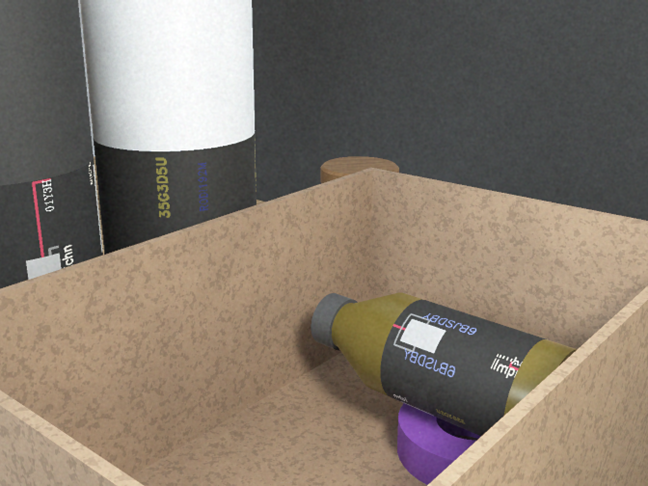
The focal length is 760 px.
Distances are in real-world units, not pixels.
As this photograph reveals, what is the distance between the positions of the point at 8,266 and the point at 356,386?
22.0cm

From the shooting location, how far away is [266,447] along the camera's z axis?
15.76 inches

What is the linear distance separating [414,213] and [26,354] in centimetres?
24.8

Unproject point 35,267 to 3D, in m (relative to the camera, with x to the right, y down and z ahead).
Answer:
(-0.129, 0.011, 0.334)

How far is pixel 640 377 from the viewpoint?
317 millimetres

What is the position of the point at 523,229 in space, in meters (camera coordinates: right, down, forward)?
(0.110, -0.007, 0.428)

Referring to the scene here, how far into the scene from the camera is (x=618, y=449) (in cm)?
31.6

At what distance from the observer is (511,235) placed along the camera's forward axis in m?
0.434

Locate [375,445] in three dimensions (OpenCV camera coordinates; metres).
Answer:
(0.027, 0.107, 0.404)

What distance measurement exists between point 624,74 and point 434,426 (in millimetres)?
552

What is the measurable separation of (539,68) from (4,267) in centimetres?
68.1

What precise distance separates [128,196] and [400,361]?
0.161 metres

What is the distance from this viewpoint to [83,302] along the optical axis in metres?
0.329

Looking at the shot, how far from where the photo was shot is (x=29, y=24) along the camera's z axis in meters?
0.305

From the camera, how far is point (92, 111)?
1.290 ft

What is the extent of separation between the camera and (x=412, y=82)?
96.6cm

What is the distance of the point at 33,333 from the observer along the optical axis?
0.313m
